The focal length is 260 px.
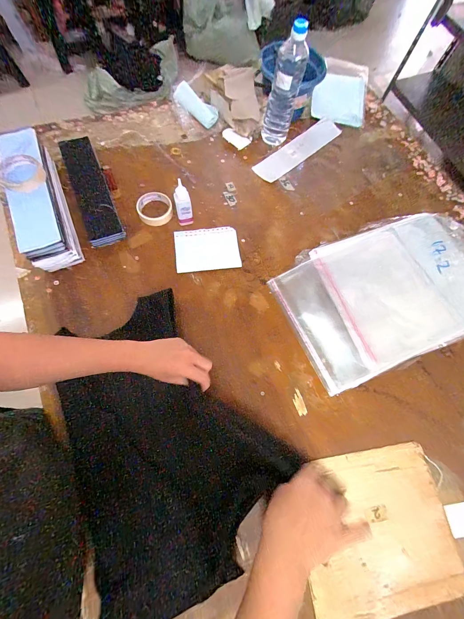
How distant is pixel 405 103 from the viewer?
171.3cm

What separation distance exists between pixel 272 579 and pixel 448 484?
0.462 meters

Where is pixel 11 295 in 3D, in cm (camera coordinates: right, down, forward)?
(-141.1, -9.2, 167.6)

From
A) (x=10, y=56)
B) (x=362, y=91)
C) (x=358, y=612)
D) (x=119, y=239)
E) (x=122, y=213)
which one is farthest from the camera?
(x=10, y=56)

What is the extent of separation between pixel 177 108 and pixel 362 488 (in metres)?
1.060

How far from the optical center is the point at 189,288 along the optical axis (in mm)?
640

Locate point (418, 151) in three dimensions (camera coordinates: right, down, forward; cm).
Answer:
(57.8, -49.0, 81.3)

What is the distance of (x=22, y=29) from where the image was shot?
1.604m

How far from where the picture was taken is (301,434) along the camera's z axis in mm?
545

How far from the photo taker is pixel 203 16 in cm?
167.7

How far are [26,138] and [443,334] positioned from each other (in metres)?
1.055

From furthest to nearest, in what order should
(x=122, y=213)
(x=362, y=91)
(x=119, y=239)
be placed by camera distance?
(x=362, y=91) → (x=122, y=213) → (x=119, y=239)

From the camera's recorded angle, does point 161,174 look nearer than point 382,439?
No

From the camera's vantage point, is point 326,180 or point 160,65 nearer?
point 326,180

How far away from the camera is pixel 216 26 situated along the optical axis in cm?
177.4

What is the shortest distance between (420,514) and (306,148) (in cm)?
93.3

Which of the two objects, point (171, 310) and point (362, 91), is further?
point (362, 91)

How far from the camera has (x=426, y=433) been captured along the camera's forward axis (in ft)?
1.803

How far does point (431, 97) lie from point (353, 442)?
2206 millimetres

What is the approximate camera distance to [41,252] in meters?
0.554

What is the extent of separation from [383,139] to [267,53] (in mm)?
434

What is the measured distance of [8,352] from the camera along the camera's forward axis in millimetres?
349

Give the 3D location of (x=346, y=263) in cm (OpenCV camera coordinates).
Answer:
(27.7, -11.2, 63.4)
